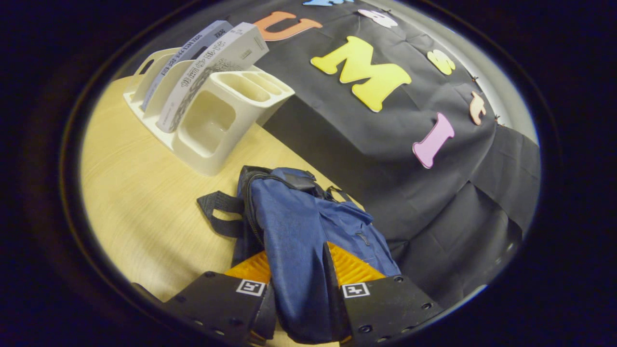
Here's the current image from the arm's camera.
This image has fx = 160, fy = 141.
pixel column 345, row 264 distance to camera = 0.099 m.
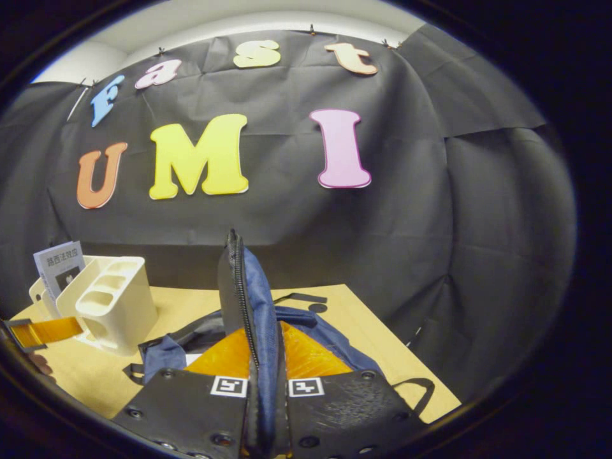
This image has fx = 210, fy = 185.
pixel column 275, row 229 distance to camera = 0.595 m.
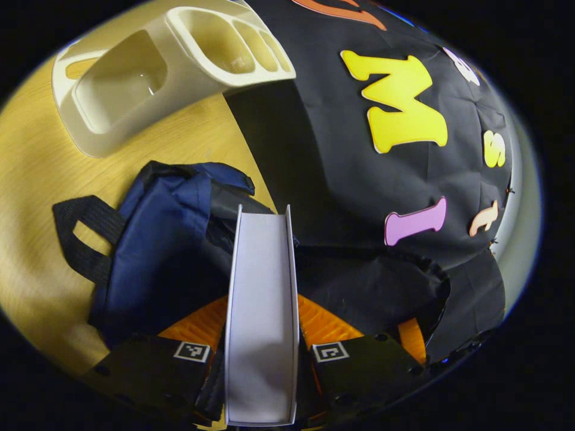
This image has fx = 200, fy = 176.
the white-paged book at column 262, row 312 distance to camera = 0.093 m.
